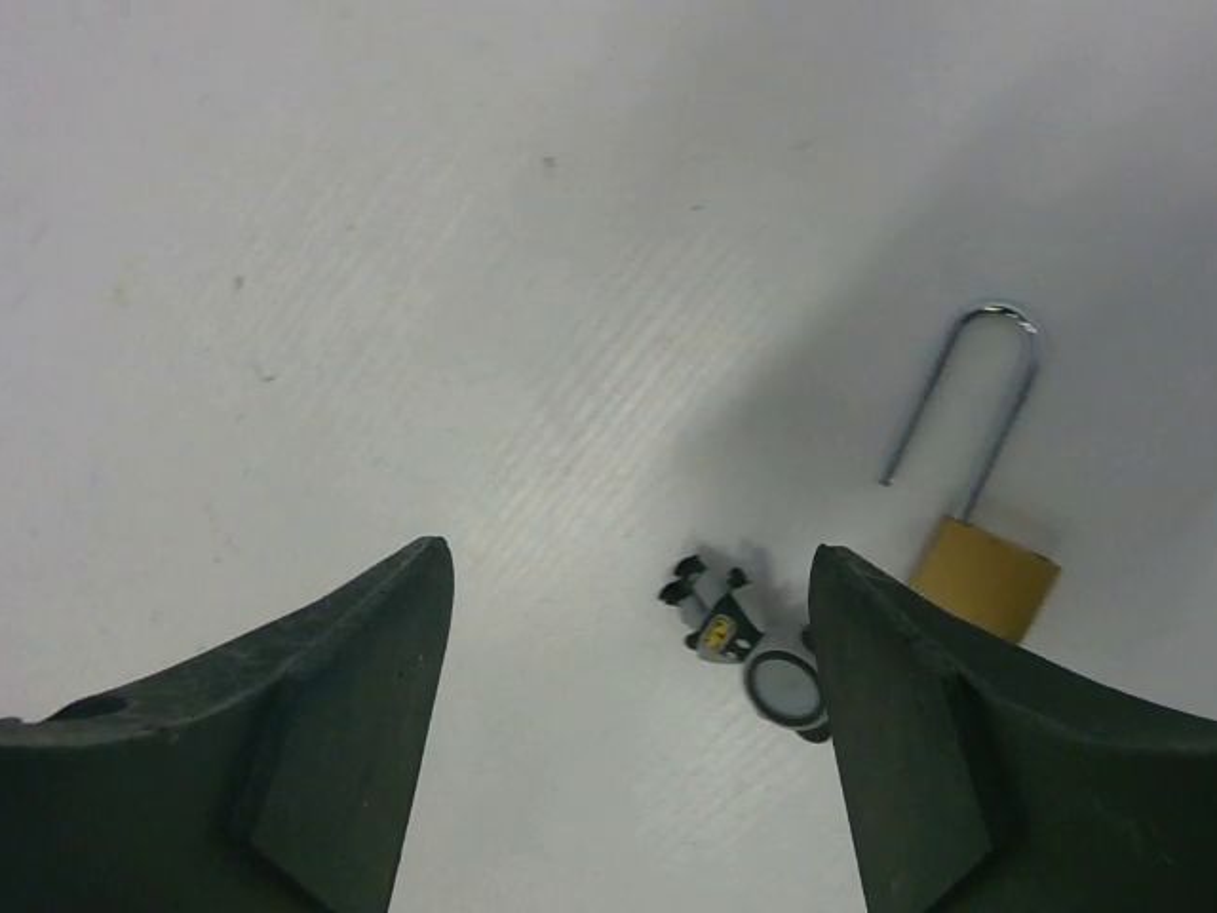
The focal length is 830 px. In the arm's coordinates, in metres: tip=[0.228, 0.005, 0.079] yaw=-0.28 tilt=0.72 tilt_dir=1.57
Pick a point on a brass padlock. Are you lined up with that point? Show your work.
Brass padlock: pixel (984, 575)
Spot straight below the gripper: (702, 467)
Offset right in the image ≈ 0.073 m
Offset up in the image ≈ -0.022 m
Image right, in the arm's axes = (cos(yaw), sin(yaw)) = (cos(-0.28), sin(-0.28)) = (0.961, -0.276)
Image up, in the arm's axes = (-sin(yaw), cos(yaw)) = (0.276, 0.961)
Move = offset right × image right + offset up × image up = 0.073 × (0.961, -0.276) + (-0.022) × (0.276, 0.961) = (0.064, -0.041) m
Goal = tip + move = (0.228, 0.005) + (0.064, -0.041) = (0.292, -0.036) m
Length of the move = √(0.064² + (-0.041)²) = 0.076 m
Lined up (within 0.02 m)? 0.076 ≥ 0.02, so no
